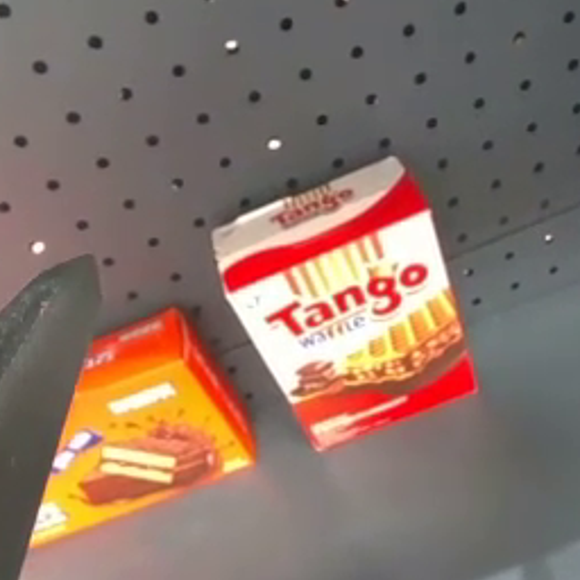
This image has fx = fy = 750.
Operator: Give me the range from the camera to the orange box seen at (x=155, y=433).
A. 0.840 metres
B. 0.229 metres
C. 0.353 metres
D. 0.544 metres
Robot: C. 0.353 metres
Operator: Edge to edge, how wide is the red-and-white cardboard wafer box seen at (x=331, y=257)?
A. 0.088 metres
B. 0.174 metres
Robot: A. 0.088 metres
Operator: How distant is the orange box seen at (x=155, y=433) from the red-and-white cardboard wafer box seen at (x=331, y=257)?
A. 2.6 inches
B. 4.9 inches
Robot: B. 4.9 inches
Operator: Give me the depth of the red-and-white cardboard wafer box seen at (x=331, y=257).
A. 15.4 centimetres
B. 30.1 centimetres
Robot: B. 30.1 centimetres
